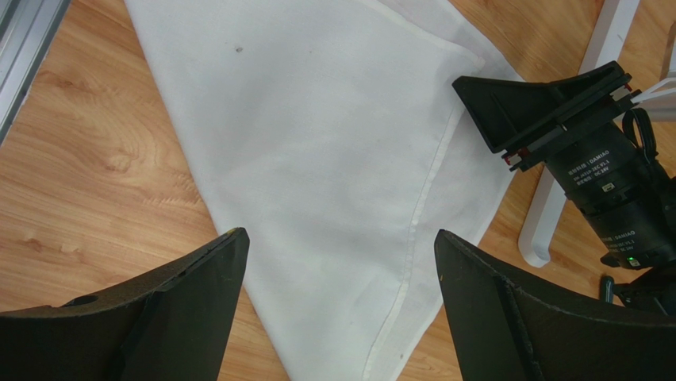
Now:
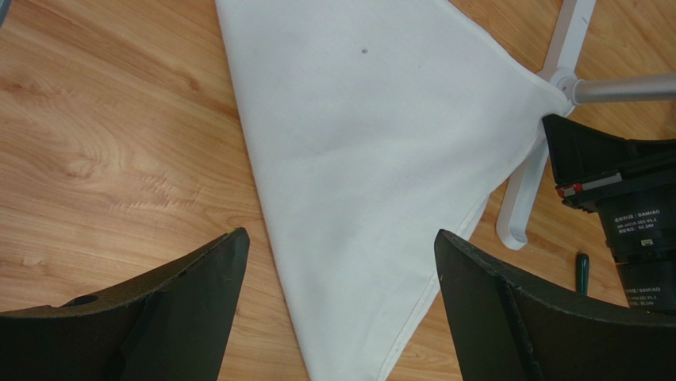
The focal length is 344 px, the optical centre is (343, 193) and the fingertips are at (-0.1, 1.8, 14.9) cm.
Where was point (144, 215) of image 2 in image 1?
[174, 211]
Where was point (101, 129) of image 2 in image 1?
[140, 126]
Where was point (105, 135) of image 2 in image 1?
[143, 132]
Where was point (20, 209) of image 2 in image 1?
[62, 198]
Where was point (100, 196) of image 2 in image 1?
[135, 190]
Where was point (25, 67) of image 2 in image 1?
[77, 65]
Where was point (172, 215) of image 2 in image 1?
[200, 212]
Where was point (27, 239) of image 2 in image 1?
[66, 227]
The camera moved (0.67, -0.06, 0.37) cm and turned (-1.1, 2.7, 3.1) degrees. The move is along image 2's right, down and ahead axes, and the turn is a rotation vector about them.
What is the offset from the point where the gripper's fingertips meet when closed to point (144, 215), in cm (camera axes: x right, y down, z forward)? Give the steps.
Same point in image 1: (174, 211)
Lens distortion: small
With the camera's turn undone = (174, 211) rotated by (1.1, -2.7, -3.1) degrees = (155, 215)
Parallax in x = 155 - 144 = 11 px
Pixels from centre = 155 - 343 = -188 px
Depth = (focal length * move right - pixels from centre * move ahead) / parallax = (344 * 0.67 - (-188) * 0.37) / 11 = (230.48 - (-69.56)) / 11 = 300.04 / 11 = 27.3 cm
Right of the camera = (x - centre x) * depth / focal length = (144 - 343) * 27.3 / 344 = -15.8 cm
Down from the camera = (y - centre y) * depth / focal length = (215 - 193) * 27.3 / 344 = 1.7 cm
From the fingertips = (right, down, depth) - fingertips = (-15.8, 1.7, 27.3) - (-0.1, 1.8, 14.9) = (-15.7, -0.1, 12.4) cm
Between the fingers? no
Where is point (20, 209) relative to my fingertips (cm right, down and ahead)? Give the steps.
Same point in image 1: (62, 198)
Lens distortion: small
With the camera's turn undone = (62, 198) rotated by (1.1, -2.7, -3.1) degrees = (35, 208)
Parallax in x = 35 - 20 = 15 px
Pixels from centre = 35 - 343 = -308 px
Depth = (focal length * move right - pixels from centre * move ahead) / parallax = (344 * 0.67 - (-308) * 0.37) / 15 = (230.48 - (-113.96)) / 15 = 344.44 / 15 = 23.0 cm
Right of the camera: about -21.9 cm
Down from the camera: about 1.0 cm
From the fingertips = (right, down, depth) - fingertips = (-21.9, 1.0, 23.0) - (-0.1, 1.8, 14.9) = (-21.8, -0.8, 8.1) cm
Between the fingers? no
